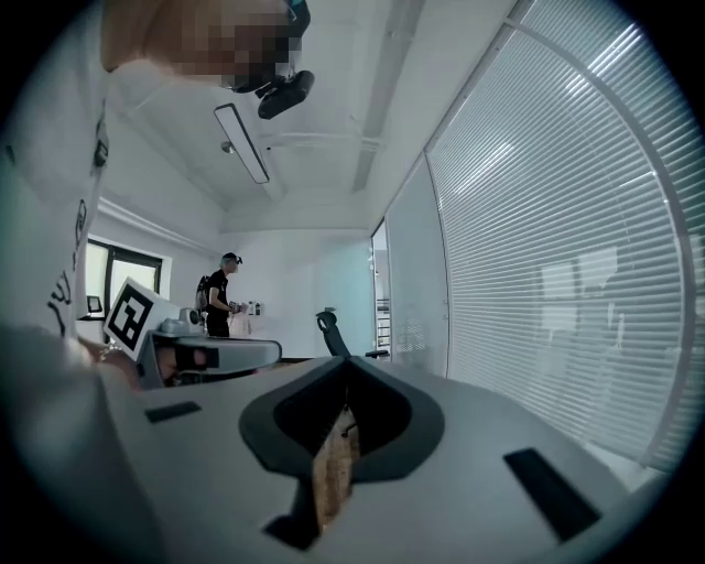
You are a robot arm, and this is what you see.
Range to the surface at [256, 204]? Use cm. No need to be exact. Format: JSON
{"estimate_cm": 313}

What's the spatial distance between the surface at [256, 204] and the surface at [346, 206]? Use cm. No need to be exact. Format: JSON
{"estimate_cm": 197}

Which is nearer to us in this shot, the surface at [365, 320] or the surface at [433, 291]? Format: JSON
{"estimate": "surface at [433, 291]"}

